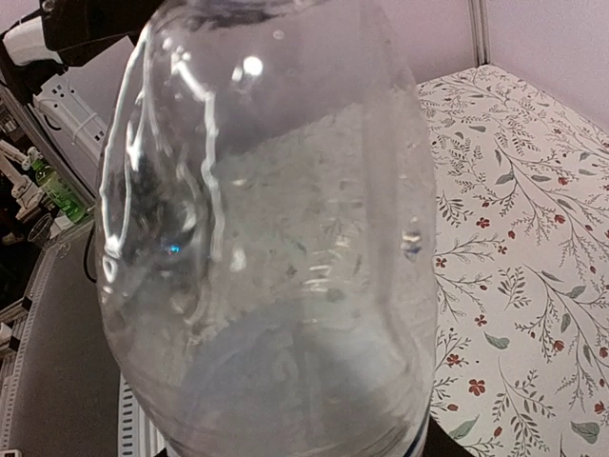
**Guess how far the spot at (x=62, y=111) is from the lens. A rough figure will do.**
It's about 35 cm away.

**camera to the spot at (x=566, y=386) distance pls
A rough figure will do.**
21 cm from the camera.

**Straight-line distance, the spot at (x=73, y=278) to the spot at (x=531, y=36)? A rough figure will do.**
approx 107 cm

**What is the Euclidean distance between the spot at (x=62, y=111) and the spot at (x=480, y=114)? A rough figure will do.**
Looks like 68 cm.

